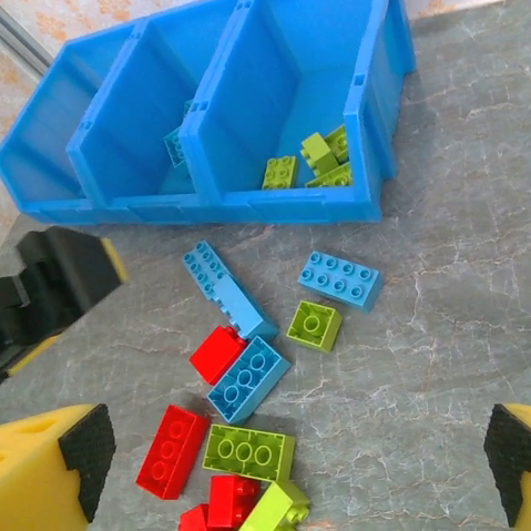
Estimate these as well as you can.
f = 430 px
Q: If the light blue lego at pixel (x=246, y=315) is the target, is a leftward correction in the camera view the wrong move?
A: no
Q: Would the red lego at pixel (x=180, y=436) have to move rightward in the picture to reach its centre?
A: yes
